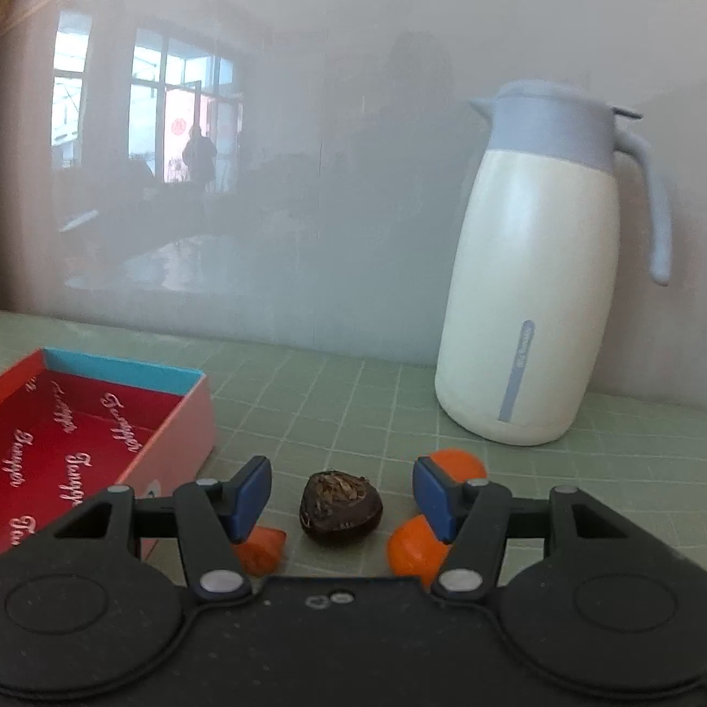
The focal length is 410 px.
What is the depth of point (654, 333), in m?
0.34
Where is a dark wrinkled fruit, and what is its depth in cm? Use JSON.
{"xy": [341, 507], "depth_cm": 20.3}
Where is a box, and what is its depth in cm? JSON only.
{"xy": [66, 426], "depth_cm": 27.0}
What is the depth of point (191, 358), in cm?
39.1
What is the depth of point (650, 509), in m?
0.22
